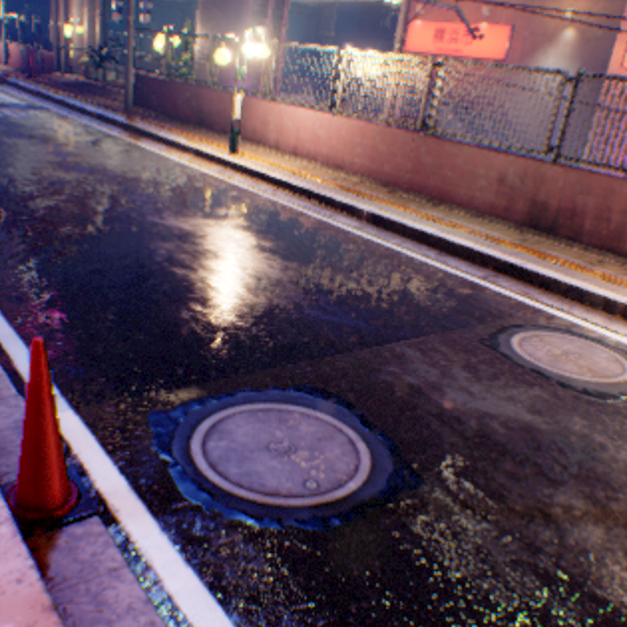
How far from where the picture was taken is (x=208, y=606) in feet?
8.39

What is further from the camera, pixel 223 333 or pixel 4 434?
pixel 223 333

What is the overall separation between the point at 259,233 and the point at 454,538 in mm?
5771

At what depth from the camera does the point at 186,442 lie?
143 inches

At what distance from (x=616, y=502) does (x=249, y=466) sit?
2.11 m

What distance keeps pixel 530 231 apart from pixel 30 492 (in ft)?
27.6

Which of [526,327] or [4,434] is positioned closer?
[4,434]

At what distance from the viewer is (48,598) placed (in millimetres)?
2229

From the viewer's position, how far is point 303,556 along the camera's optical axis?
9.50ft

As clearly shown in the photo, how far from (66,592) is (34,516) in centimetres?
46

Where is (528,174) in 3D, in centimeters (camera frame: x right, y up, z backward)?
(324, 208, -967)

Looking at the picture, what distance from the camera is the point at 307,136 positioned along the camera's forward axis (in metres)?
13.6

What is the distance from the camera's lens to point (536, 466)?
153 inches

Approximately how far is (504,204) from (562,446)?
6573mm

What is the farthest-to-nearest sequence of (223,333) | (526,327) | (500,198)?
(500,198)
(526,327)
(223,333)

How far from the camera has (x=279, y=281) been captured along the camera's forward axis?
659 centimetres

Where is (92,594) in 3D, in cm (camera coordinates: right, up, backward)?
(-88, -113, -251)

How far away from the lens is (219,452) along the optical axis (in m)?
3.58

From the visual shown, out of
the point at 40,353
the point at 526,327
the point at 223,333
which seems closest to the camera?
the point at 40,353

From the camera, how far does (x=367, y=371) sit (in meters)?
4.85

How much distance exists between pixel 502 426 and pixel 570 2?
1162 inches

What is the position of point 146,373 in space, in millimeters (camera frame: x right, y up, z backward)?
(-1145, -415, -4345)
